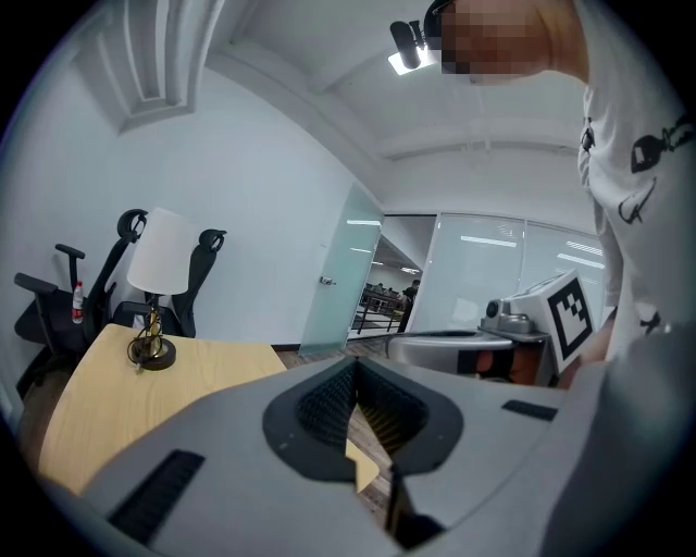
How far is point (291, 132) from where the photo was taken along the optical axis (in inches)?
53.18

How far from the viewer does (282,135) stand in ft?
4.25

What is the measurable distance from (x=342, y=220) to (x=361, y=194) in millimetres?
551

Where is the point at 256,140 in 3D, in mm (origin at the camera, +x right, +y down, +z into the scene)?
(-894, -1282, 1143)

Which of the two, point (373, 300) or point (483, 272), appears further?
point (373, 300)

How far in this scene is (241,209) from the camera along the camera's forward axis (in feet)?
4.06

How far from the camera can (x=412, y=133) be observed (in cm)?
198.9

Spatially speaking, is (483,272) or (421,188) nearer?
(483,272)

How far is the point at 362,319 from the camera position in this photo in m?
3.34

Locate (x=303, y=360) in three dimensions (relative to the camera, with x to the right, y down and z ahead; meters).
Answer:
(-0.578, 1.004, 1.827)

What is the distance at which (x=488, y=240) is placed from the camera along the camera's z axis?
5.257ft

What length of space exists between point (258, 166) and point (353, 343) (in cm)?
298.3

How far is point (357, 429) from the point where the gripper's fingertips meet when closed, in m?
1.52

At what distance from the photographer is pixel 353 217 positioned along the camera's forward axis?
2.21 m

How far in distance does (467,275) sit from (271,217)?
2212mm

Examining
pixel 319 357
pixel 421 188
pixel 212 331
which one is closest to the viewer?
pixel 212 331

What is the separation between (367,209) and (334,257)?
36.38 inches

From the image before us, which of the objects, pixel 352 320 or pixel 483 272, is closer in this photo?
pixel 483 272

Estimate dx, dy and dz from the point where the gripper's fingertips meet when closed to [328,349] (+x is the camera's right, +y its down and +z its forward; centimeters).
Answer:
(-34.5, 101.3, 219.6)

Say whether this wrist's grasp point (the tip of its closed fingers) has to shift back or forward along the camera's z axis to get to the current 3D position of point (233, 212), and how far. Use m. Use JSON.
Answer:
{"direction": "forward", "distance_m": 1.080}

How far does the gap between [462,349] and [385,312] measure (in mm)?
4033

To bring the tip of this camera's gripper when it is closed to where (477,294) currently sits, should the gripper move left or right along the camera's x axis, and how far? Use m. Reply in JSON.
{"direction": "right", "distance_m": 1.412}

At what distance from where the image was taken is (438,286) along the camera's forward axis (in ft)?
6.16

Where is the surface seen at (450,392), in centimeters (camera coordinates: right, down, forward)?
(4.0, 4.7, 5.3)

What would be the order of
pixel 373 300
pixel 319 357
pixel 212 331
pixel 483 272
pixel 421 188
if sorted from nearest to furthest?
pixel 212 331 → pixel 483 272 → pixel 319 357 → pixel 421 188 → pixel 373 300

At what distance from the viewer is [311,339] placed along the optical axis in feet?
6.78

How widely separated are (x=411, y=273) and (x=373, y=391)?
4.21 m
